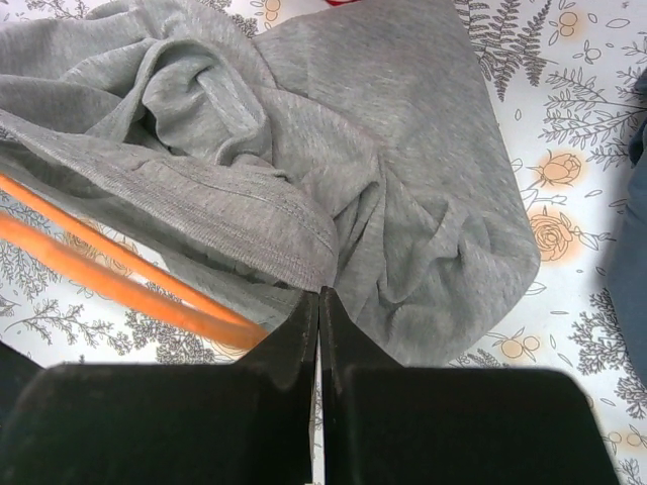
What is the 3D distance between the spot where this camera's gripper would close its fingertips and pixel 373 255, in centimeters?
6.5

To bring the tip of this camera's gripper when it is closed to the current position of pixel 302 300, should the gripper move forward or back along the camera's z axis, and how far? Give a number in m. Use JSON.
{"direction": "back", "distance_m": 0.022}

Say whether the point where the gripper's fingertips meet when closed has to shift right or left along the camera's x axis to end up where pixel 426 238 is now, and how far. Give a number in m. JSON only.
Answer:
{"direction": "right", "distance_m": 0.053}

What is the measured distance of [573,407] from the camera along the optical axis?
3.2 cm

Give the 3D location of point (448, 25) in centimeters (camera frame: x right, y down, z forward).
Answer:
(7.0, -12.5, 22.2)

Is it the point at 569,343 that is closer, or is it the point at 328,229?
the point at 328,229

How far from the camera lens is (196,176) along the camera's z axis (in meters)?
0.173

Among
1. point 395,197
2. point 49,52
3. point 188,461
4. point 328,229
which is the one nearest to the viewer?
point 188,461

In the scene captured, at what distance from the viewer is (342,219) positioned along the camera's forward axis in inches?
7.90

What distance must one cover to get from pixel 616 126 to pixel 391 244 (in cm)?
13.9

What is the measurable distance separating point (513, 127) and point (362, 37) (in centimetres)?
10.2

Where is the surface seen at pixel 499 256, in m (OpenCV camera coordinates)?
(0.088, 0.005, 0.198)

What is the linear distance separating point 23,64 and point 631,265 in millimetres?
369

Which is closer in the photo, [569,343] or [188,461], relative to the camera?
[188,461]

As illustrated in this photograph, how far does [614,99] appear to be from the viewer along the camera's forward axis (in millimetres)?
215

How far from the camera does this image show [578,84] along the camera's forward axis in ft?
0.719

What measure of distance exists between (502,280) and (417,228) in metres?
0.049

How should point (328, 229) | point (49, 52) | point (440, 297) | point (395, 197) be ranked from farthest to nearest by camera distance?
point (49, 52), point (440, 297), point (395, 197), point (328, 229)

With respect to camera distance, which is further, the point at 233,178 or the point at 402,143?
the point at 402,143

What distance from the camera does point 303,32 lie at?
23.5cm

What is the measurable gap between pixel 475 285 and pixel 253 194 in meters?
0.118

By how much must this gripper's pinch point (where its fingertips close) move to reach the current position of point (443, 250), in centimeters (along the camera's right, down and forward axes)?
(6.0, -1.8, 4.6)

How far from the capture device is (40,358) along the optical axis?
327 mm

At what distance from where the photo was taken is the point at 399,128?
0.699 feet

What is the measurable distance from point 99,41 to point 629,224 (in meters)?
0.324

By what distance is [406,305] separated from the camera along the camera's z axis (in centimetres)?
22.7

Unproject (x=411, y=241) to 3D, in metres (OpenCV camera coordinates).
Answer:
(0.046, -0.003, 0.208)
